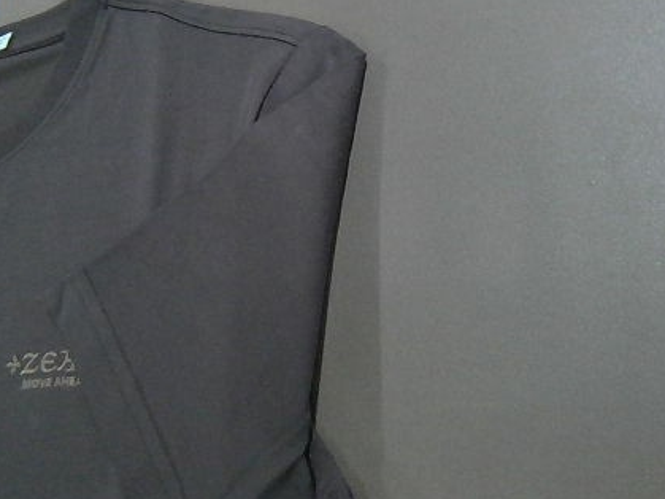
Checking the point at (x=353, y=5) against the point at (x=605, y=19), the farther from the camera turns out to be the point at (x=353, y=5).
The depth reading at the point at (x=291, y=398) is 11.3 inches.
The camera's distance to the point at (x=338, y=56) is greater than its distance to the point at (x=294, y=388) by 2.0 inches.
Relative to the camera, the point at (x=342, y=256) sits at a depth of 12.0 inches.
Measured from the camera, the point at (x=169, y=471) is 11.7 inches away.
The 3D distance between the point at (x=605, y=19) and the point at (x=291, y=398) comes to 7.9 inches.
